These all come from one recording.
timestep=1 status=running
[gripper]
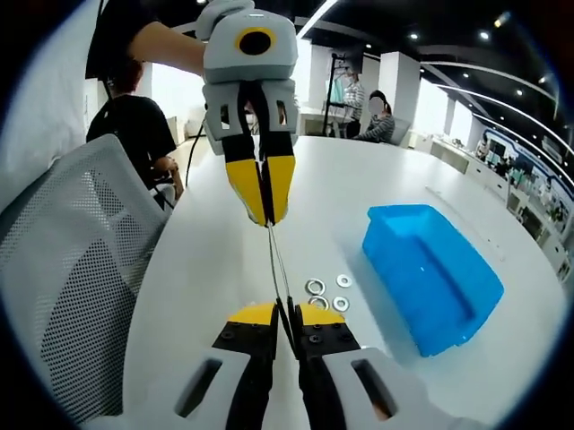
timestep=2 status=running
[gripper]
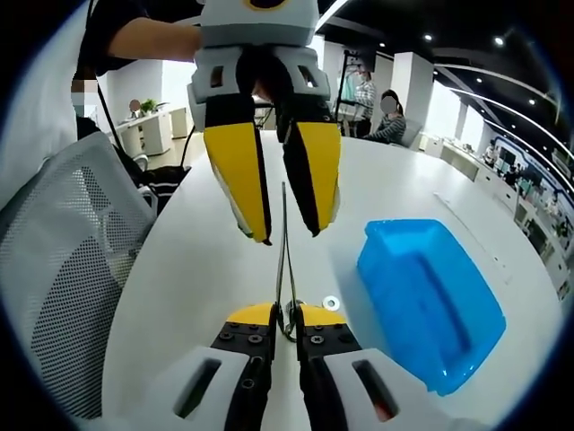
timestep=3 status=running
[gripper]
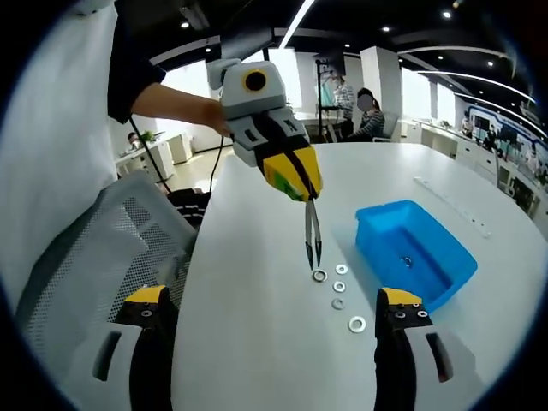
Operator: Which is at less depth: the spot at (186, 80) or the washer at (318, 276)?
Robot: The washer at (318, 276).
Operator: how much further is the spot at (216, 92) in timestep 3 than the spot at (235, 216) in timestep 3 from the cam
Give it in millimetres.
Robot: Approximately 3098 millimeters.
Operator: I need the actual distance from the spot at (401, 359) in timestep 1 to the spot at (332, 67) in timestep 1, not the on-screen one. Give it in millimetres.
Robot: Approximately 2176 millimeters.
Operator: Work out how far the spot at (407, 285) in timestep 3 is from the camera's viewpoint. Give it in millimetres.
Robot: Approximately 134 millimeters.
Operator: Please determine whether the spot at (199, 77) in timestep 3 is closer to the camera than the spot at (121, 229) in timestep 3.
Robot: No.
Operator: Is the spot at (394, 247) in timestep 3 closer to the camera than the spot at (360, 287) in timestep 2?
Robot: No.
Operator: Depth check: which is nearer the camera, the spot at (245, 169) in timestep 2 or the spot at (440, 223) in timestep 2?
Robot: The spot at (245, 169) in timestep 2.
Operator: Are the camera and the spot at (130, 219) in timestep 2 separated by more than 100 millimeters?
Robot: Yes.
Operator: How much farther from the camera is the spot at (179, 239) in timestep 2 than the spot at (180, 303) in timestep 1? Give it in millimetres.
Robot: 58 millimeters.
